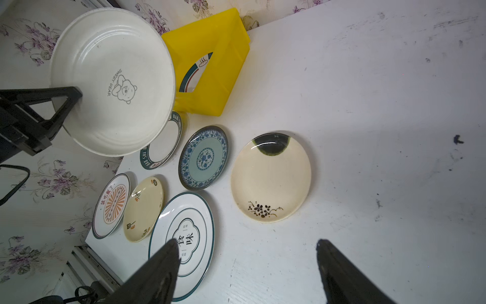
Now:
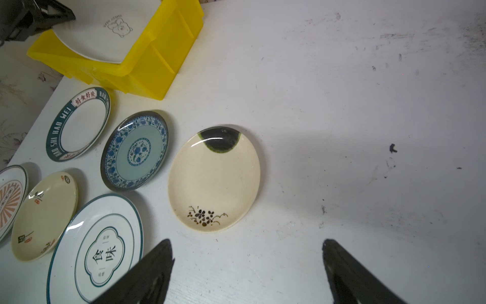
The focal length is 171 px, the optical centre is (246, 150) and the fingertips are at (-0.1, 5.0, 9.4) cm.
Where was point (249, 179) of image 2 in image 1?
[300, 177]
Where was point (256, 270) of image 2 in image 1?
[312, 258]
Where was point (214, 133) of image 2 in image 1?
[267, 139]
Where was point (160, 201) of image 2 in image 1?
[224, 198]
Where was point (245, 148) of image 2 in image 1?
[295, 149]
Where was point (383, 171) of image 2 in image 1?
[447, 163]
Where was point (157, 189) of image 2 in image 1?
[221, 188]
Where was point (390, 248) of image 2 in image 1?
[461, 242]
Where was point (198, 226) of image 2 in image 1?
[258, 217]
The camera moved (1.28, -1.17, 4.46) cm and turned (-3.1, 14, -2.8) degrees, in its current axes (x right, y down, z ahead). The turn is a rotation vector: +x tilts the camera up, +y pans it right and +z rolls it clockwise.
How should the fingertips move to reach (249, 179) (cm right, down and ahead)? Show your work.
Match in image 1: (300, 177)
Lens distortion: small
Without the rotation = (300, 177) rotated by (3.1, -14, 2.8) degrees = (255, 168)
Parallax in y = 168 − 179 = -11 px
Pixels from centre = 168 − 150 = 18 px
Depth = (focal length × move down − pixels from centre × move ahead) / parallax = (171 × (-1.17) − 18 × 4.46) / (-11) = (-200.07 − 80.28) / (-11) = -280.35 / (-11) = 25.5 cm
Right of the camera ≈ 0.4 cm
Down from the camera ≈ 4.0 cm
Offset = (right, down, depth) − fingertips = (0.4, 4.0, 25.5) − (-0.1, 5.0, 9.4) = (0.5, -1.0, 16.1) cm
Between the fingers? no
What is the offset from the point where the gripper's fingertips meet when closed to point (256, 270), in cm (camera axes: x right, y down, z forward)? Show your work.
Match in image 1: (312, 258)
Lens distortion: small
Without the rotation = (312, 258) rotated by (3.1, -14, 2.8) degrees = (261, 242)
Parallax in y = 242 − 270 = -28 px
Pixels from centre = 242 − 150 = 92 px
Depth = (focal length × move down − pixels from centre × move ahead) / parallax = (171 × (-1.17) − 92 × 4.46) / (-28) = (-200.07 − 410.32) / (-28) = -610.39 / (-28) = 21.8 cm
Right of the camera ≈ 1.2 cm
Down from the camera ≈ 14.4 cm
Offset = (right, down, depth) − fingertips = (1.2, 14.4, 21.8) − (-0.1, 5.0, 9.4) = (1.3, 9.4, 12.4) cm
Between the fingers? no
